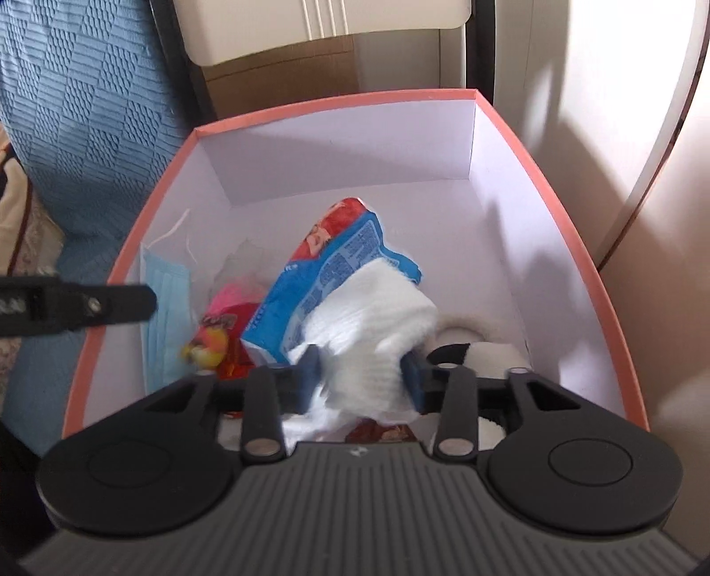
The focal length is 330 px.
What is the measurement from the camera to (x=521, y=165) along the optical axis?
218 millimetres

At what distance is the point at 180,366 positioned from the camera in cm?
22.2

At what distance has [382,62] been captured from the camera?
3.494 ft

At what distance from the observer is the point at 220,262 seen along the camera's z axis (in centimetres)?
33.4

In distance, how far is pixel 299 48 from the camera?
657mm

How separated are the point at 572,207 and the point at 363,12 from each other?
0.33 metres

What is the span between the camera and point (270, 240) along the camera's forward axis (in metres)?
0.35

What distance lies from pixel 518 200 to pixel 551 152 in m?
0.23

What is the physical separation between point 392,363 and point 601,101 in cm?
34.4

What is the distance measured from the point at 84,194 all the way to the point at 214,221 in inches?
11.49

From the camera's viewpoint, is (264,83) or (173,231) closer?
(173,231)

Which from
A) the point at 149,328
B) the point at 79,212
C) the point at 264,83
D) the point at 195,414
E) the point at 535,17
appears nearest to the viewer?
the point at 195,414

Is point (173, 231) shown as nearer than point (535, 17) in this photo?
Yes

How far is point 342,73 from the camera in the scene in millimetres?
714

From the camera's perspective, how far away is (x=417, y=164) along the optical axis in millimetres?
355

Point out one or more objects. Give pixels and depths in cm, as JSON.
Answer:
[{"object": "blue mask", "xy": [165, 310], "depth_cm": 22.8}, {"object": "white cloth", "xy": [377, 310], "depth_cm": 12.8}]

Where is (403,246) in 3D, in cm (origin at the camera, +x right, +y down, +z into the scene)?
(4.3, -2.5, 32.4)

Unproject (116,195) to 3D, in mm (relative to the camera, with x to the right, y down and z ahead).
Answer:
(-370, -117, 392)
